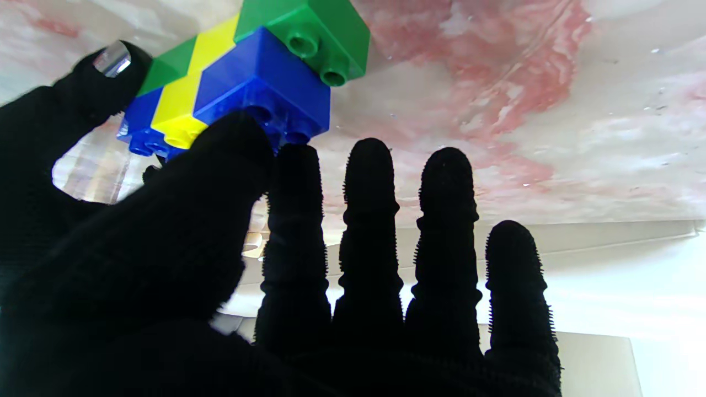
[request] dist the point at (181,274) to the point at (296,31)? Measure in m.
[reply] 0.077 m
[request] How much further from the camera does the point at (536,132) appear to be than the point at (303,34)? Measure in m.
[reply] 0.081 m
[request] how far away is the point at (580,300) from the camera in this shot
Measure in m.
[reply] 0.324 m
[request] camera to the point at (408,74) longer than camera to the point at (181,274)? Reply YES or NO.
[reply] YES
[request] Could you check which is nearer to the camera, the point at (296,31) or the point at (418,121)?
[reply] the point at (296,31)
